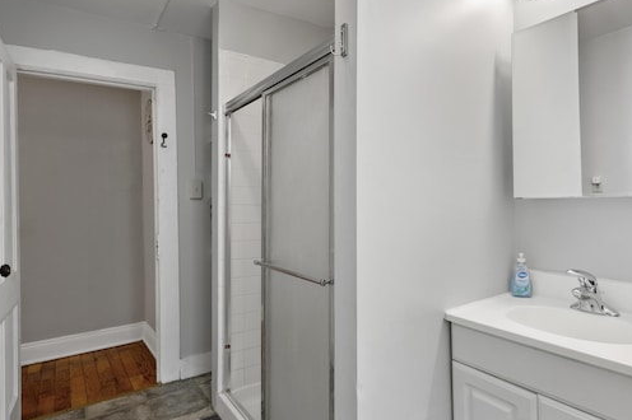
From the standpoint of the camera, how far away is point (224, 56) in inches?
94.0

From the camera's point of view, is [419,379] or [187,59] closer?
[419,379]

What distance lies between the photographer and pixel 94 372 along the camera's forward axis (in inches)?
114

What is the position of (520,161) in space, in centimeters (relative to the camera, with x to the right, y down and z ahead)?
(83, -20, 154)

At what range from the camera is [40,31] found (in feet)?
7.74

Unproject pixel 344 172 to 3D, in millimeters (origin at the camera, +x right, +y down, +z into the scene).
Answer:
(92, -118, 1224)

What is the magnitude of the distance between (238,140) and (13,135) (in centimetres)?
113

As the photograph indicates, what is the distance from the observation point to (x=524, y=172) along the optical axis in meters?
1.53

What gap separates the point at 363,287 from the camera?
1.17 meters

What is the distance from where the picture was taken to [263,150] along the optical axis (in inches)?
77.7

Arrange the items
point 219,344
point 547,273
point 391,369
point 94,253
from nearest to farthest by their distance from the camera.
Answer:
1. point 391,369
2. point 547,273
3. point 219,344
4. point 94,253

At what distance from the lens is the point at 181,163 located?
277cm

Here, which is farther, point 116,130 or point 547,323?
point 116,130

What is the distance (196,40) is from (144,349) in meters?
2.50

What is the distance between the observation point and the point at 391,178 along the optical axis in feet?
4.06

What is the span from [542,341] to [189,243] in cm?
231

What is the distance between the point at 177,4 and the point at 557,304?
2.56 m

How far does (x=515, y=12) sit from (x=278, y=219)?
55.1 inches

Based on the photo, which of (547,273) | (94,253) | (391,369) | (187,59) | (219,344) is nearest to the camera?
(391,369)

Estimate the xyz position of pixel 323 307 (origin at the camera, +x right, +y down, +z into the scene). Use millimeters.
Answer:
(30, 381, 1515)

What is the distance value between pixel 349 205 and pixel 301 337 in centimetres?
75

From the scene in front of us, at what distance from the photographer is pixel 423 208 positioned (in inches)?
51.9

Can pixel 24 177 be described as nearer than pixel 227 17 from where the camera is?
No
